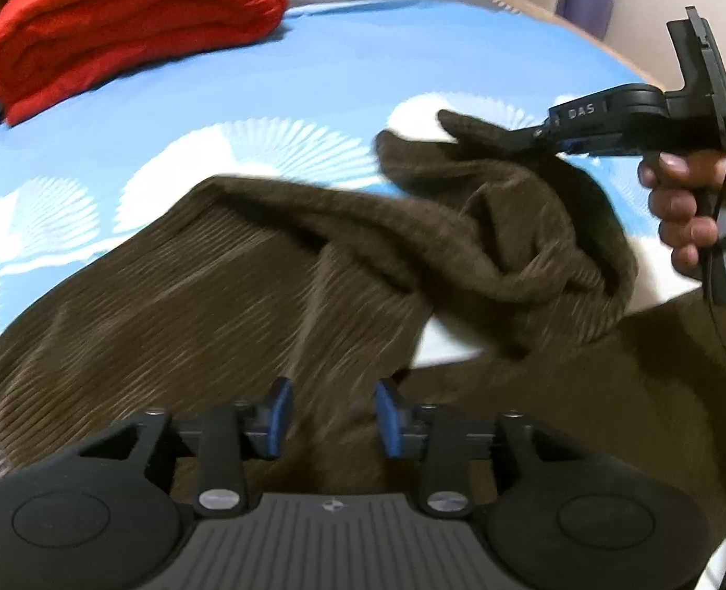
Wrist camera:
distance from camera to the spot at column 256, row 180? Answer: 289 mm
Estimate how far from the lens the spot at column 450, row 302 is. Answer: 263 mm
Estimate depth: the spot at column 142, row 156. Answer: 383 mm
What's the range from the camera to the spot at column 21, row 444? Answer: 175 mm
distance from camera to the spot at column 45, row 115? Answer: 454 mm
